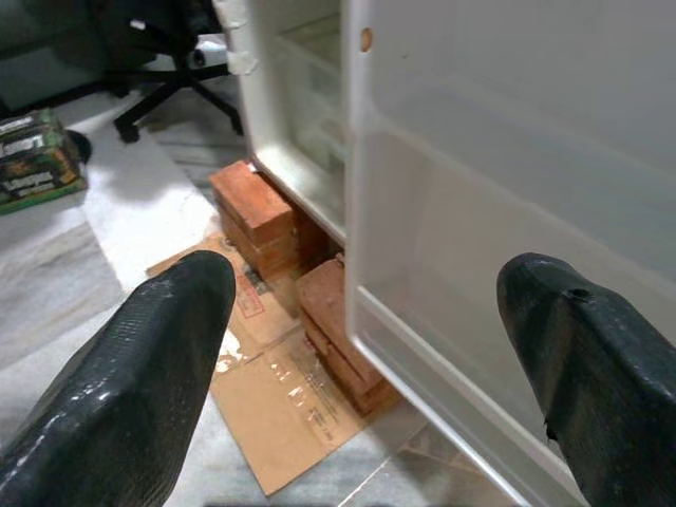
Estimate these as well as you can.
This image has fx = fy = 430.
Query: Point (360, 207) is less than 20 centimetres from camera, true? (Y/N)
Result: N
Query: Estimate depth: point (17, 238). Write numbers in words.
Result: one hundred ten centimetres
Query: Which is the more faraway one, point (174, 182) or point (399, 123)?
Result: point (174, 182)
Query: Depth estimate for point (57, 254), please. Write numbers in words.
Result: one hundred six centimetres
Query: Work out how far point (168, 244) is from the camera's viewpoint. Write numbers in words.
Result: one hundred seven centimetres
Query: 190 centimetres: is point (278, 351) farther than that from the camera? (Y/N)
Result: N
